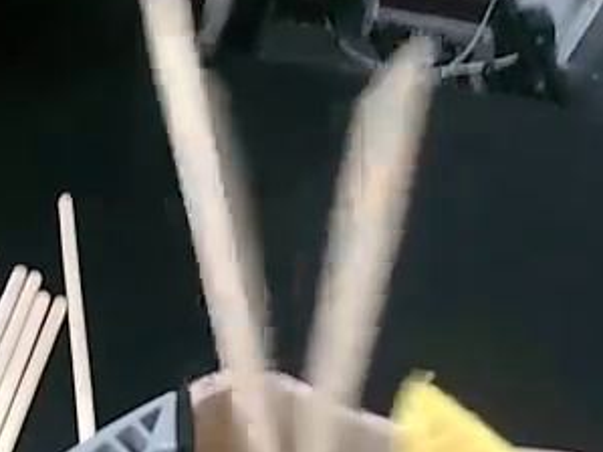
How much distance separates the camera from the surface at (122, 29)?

45.8 centimetres or so.

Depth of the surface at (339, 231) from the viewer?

It's roughly 40.2 centimetres from the lens.

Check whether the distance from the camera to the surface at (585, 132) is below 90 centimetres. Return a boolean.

True

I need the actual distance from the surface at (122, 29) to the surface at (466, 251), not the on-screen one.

Close to 20.2 centimetres.

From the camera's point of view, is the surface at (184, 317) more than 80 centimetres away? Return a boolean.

False

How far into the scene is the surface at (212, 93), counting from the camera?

About 44.1 centimetres from the camera.

